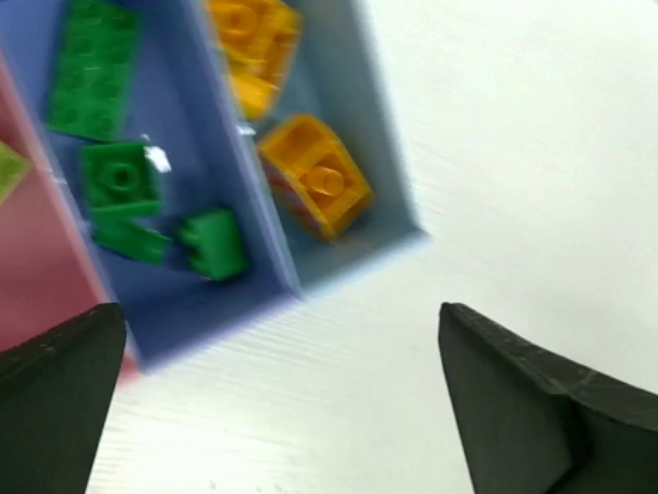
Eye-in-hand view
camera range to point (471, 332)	13 centimetres.
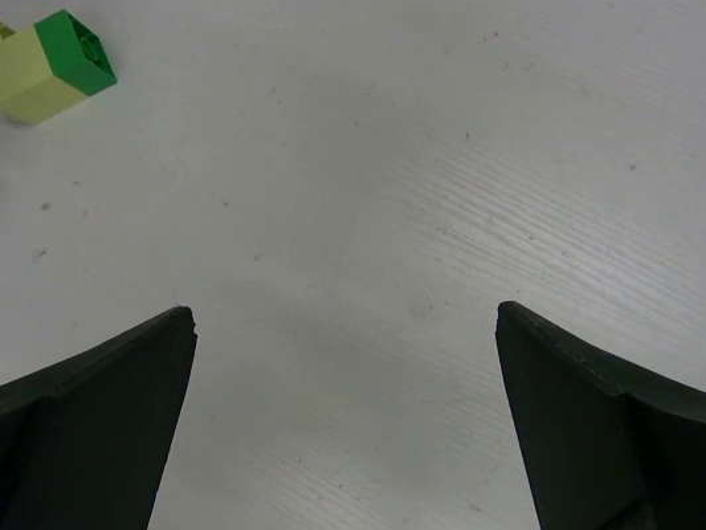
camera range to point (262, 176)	29 centimetres.
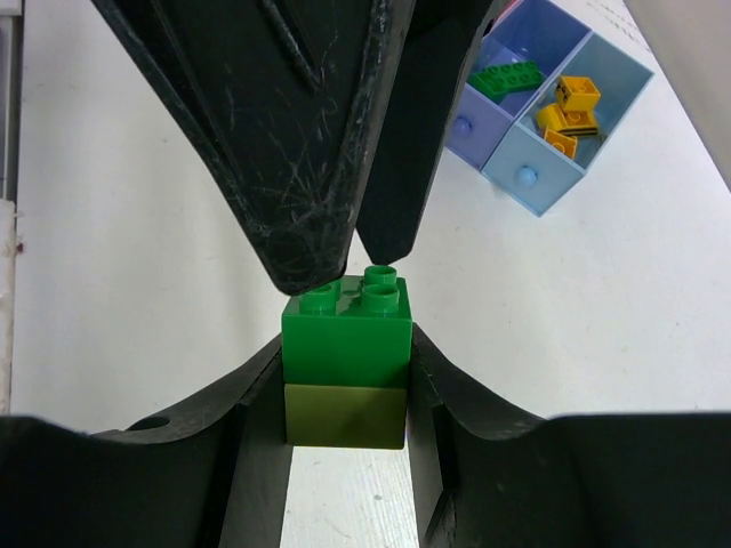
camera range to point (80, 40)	43 centimetres.
